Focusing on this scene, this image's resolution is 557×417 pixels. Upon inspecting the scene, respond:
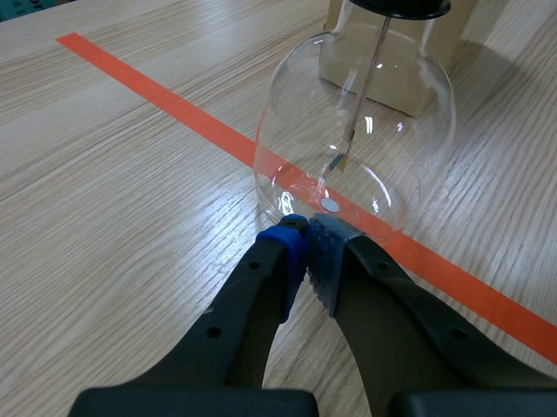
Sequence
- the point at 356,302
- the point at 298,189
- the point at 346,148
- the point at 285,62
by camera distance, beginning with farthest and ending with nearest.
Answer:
the point at 285,62 > the point at 346,148 > the point at 298,189 > the point at 356,302

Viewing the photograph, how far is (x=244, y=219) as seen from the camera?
7.76 inches

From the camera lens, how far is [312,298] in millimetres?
171

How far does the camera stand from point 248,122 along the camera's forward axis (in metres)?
0.248

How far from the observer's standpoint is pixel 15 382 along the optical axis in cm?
14.1

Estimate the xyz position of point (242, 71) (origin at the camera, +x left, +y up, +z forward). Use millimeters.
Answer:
(33, 122, 288)

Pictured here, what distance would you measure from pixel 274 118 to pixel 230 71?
7.3 centimetres

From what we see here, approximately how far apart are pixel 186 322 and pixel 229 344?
0.095 m

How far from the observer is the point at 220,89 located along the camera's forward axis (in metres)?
0.271

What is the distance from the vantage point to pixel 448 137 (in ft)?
0.832

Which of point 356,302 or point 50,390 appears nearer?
point 356,302

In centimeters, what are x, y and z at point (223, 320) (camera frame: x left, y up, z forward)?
(1.4, -2.5, 8.1)

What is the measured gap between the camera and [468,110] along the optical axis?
10.88 inches

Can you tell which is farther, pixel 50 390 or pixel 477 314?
pixel 477 314

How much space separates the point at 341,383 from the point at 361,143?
0.520 feet

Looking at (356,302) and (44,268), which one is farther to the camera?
(44,268)

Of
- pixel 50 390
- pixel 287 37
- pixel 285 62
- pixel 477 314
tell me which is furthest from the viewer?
pixel 287 37

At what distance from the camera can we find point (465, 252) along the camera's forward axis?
193 mm

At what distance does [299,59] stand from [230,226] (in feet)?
0.614

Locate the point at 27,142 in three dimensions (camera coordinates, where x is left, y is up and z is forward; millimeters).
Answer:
(168, 49, 224)

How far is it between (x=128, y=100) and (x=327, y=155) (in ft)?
0.511

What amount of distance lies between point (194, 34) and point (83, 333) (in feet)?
0.921

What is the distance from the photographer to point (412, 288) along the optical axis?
9.3 centimetres
